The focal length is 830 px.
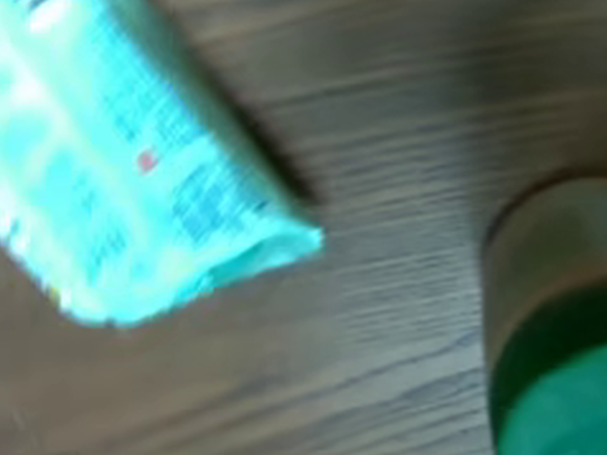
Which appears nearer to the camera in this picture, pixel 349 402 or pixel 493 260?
pixel 493 260

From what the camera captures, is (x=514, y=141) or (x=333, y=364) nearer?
(x=514, y=141)

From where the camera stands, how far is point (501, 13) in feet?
0.710

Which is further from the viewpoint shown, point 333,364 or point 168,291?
point 333,364

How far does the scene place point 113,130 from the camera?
228 mm

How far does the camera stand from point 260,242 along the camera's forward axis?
237 mm

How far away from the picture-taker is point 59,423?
309mm

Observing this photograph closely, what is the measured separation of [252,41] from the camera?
0.763 ft

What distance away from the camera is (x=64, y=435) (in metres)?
0.311

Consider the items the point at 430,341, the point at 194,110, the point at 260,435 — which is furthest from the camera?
the point at 260,435

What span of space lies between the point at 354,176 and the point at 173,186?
0.052 meters

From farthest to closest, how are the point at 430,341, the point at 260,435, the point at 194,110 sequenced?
the point at 260,435
the point at 430,341
the point at 194,110

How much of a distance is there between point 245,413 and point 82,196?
0.334 feet

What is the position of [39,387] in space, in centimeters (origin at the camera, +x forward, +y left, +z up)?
(30.3, 9.1, -5.6)

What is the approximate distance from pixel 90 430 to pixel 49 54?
149 mm

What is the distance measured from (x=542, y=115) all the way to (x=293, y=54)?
0.237 ft

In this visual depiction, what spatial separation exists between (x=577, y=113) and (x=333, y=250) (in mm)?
85

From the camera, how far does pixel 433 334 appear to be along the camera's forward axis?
0.877 ft

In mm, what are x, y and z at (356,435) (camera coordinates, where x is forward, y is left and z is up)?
(291, -20, -73)

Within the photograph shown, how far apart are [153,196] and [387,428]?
118 millimetres

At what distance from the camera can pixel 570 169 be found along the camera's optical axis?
234mm

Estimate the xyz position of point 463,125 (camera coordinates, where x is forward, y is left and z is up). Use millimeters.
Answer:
(233, -46, 29)

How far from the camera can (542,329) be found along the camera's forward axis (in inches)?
7.06
